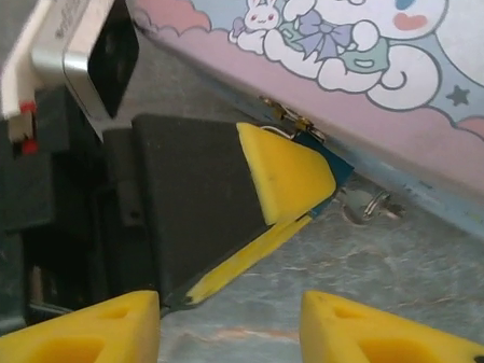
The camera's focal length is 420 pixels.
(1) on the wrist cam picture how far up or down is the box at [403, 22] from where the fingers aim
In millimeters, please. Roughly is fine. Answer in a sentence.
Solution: In the wrist camera image, the vertical offset of the box from the gripper's pointing line is 52 millimeters up.
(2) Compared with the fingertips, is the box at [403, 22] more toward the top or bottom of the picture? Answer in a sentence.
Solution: The box at [403, 22] is nearer the top of the picture than the fingertips.
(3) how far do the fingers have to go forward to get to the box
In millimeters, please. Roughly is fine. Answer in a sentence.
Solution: Counting only the direction the gripper points, the box is ahead of the jaw tips by 69 millimeters.
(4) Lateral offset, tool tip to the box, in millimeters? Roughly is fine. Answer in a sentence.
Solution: The side offset from the fingertips to the box works out to 55 millimeters to the right.
